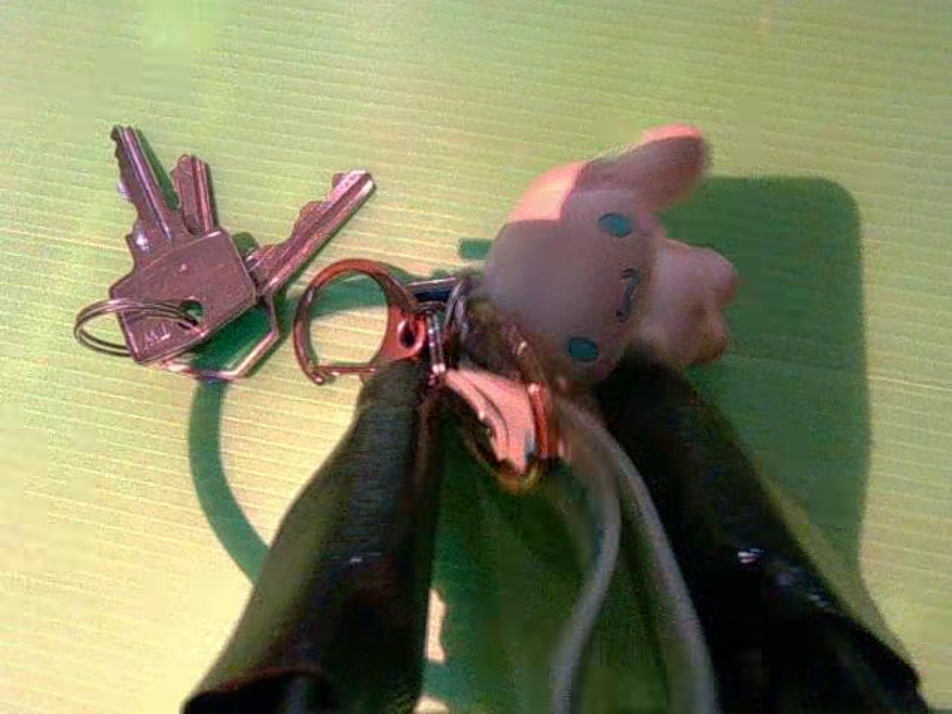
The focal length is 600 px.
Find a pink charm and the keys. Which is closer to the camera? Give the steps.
Pink charm: pixel (594, 290), depth ≈ 8.6 cm
Keys: pixel (177, 268), depth ≈ 11.2 cm
Comparison: 8.6 < 11.2
Answer: pink charm
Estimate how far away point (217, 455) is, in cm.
11.0
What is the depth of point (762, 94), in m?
0.122
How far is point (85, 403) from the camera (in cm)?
11.5
